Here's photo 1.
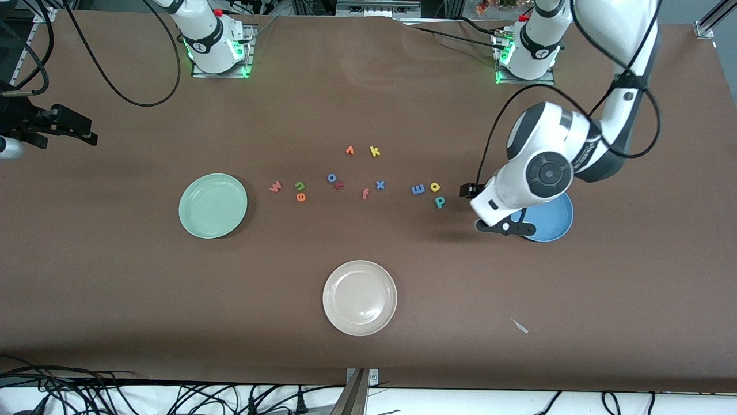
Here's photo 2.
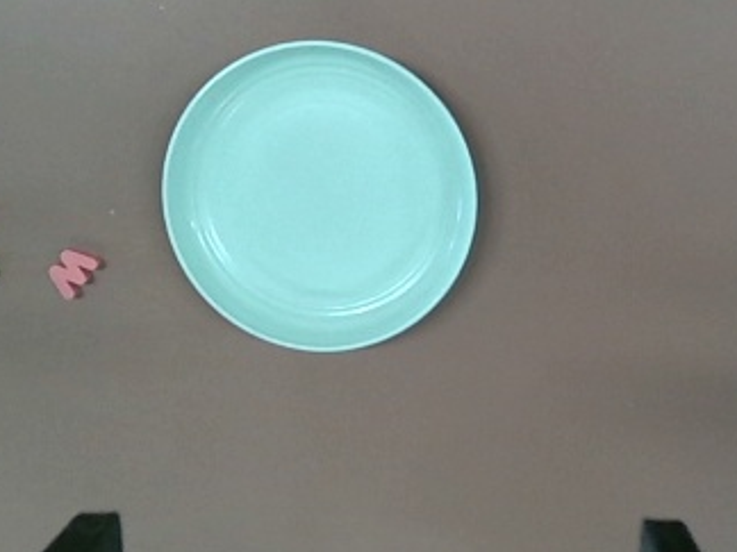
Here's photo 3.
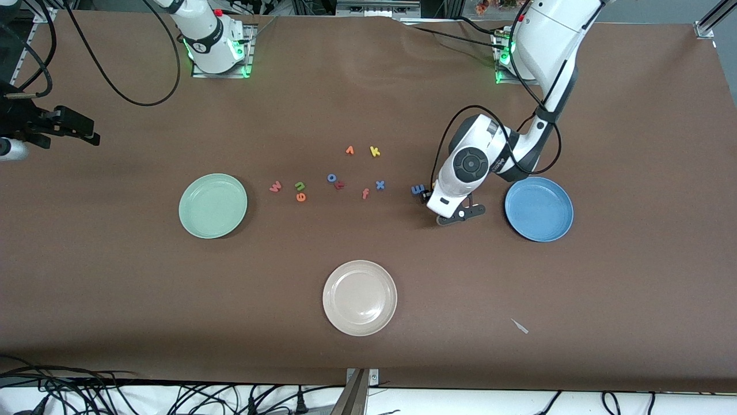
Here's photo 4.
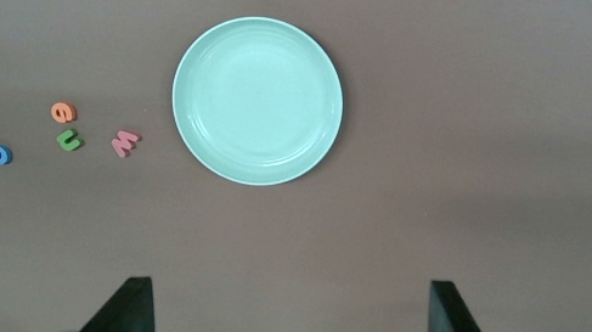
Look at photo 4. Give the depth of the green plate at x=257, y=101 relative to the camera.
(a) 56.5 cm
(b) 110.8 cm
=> a
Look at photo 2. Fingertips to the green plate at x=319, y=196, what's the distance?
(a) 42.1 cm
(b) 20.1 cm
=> a
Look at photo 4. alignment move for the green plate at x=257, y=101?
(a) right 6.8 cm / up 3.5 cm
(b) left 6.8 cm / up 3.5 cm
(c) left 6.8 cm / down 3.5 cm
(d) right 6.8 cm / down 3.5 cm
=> b
